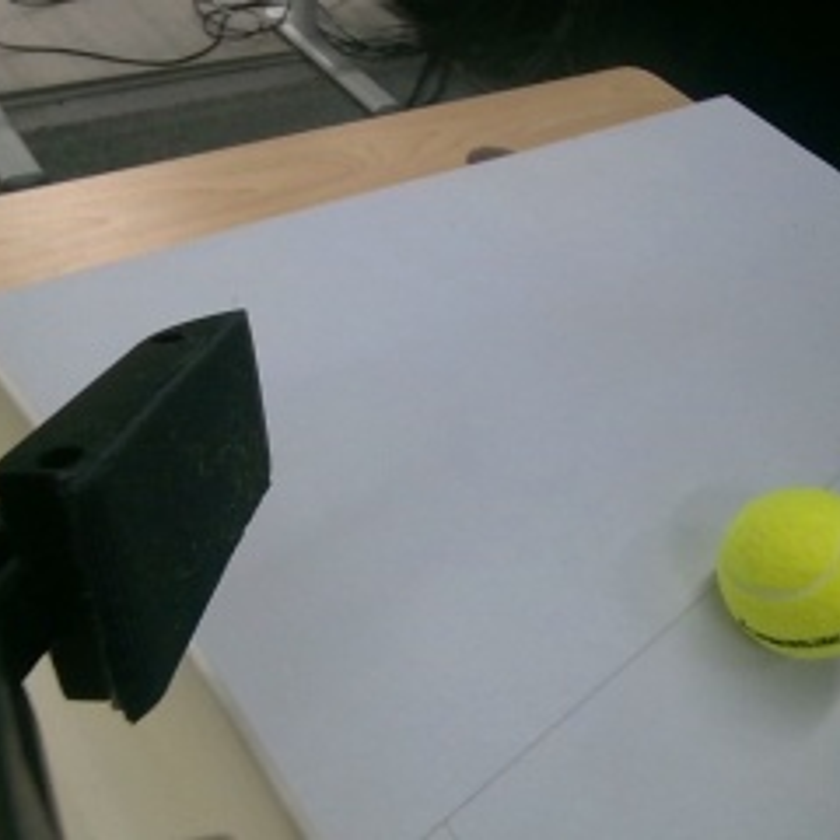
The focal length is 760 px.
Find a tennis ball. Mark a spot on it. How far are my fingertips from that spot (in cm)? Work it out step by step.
Where the fingertips would meet: at (557, 387), depth ≈ 10.8 cm
Tennis ball: at (806, 568), depth ≈ 27.4 cm
Forward = object depth − fingertip depth = 27.4 − 10.8 = 16.6 cm
Right of the fingertips ≈ 9.7 cm
Down from the fingertips ≈ 5.8 cm
Straight-line distance = √(forward² + right² + down²) = √(16.6² + 9.7² + 5.8²) = 20.1 cm
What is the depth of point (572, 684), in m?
0.283
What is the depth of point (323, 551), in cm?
29.3
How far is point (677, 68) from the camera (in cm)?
151.3
